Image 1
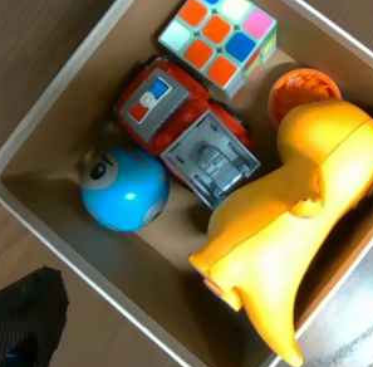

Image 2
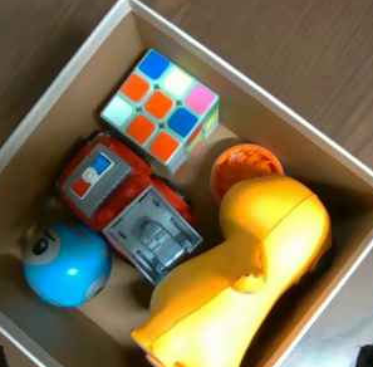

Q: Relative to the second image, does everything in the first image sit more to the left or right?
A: right
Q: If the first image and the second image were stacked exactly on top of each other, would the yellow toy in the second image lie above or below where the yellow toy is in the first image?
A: below
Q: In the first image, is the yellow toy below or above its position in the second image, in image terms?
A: above
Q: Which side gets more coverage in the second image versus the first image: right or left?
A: right
